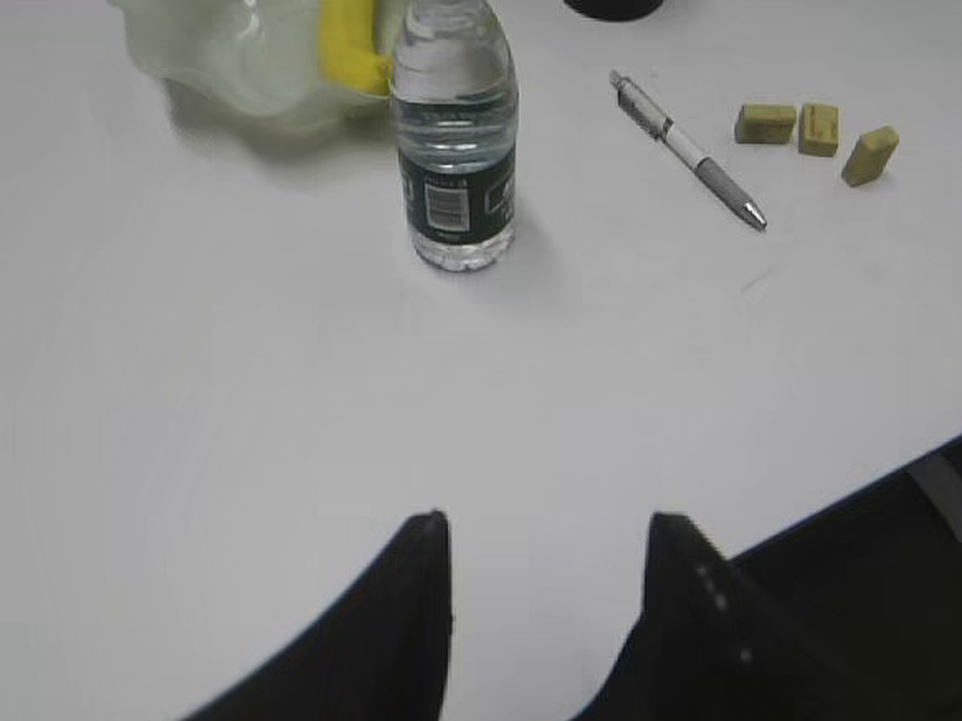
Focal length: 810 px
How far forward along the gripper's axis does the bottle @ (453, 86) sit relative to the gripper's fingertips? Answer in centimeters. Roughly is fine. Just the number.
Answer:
26
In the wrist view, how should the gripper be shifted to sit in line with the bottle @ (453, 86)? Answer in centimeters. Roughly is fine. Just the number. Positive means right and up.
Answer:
-4, 6
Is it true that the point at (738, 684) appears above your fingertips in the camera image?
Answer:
no
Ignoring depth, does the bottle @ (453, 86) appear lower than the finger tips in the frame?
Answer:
no
